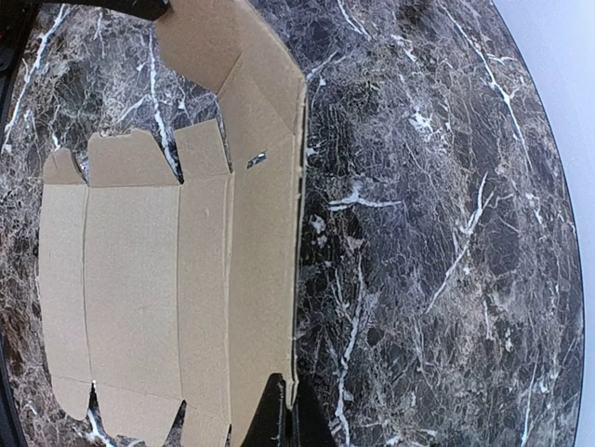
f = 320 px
Which sits closer to the camera, pixel (341, 41) or pixel (43, 156), in this frame?
Answer:
pixel (43, 156)
Which sits closer to the camera, pixel (533, 251) or pixel (162, 243), in this frame?
Answer:
pixel (162, 243)
How far off is pixel (482, 99) from whoever took this picture? I need it in cm. Number only.
Answer:
32.5
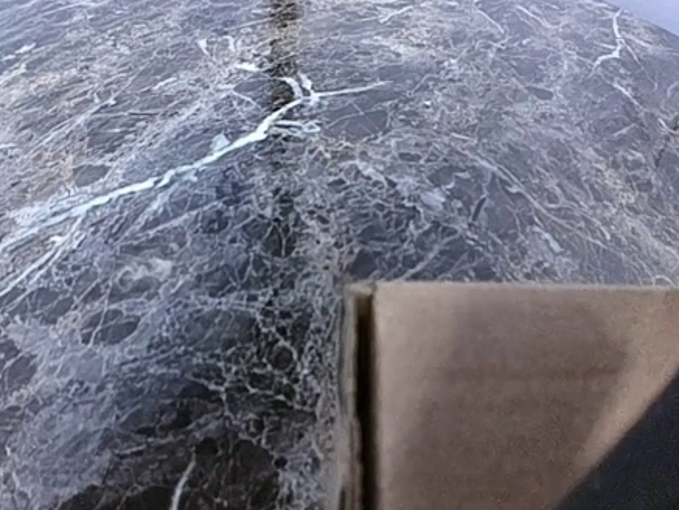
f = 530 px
Which sits closer to the camera, pixel (41, 184) or pixel (452, 117), in this frame?
Answer:
pixel (41, 184)
Which sits closer to the camera, pixel (527, 95) or pixel (167, 420), in this frame?
Answer:
pixel (167, 420)
How far off is pixel (400, 92) from whoever took this picture? I need it in cm. Number only.
Answer:
27.3
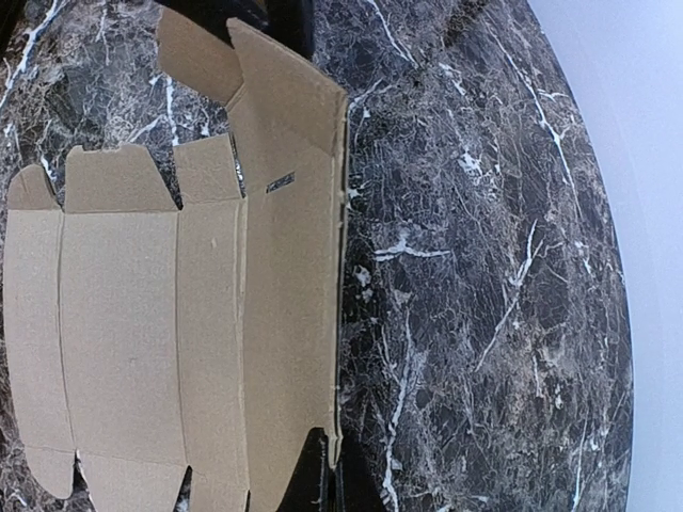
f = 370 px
Which sits closer to the camera, pixel (421, 101) or pixel (167, 154), in this frame?
Answer:
pixel (167, 154)
Which sits closer to the camera, pixel (616, 51) or pixel (225, 208), in this frame?
Answer:
pixel (225, 208)
How far off is pixel (590, 427) from whoever took this picture? I need it in cm. Number only.
Answer:
32.1
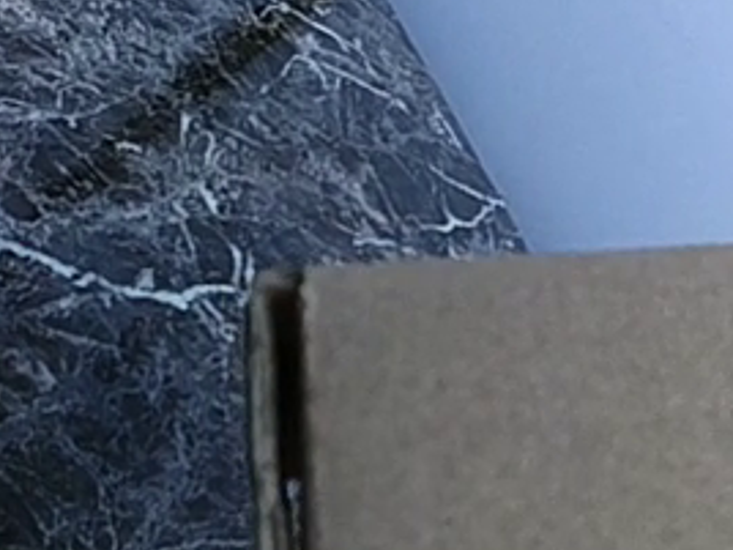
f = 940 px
Which sits closer to the camera, pixel (329, 392) or pixel (9, 521), in this frame?
Answer:
pixel (329, 392)
Which sits closer to the camera, pixel (231, 288) or pixel (480, 102), in this frame?
Answer:
pixel (231, 288)
How far off is pixel (605, 291) from whoever took this picture? I need it in cm. Number only.
Answer:
6.3
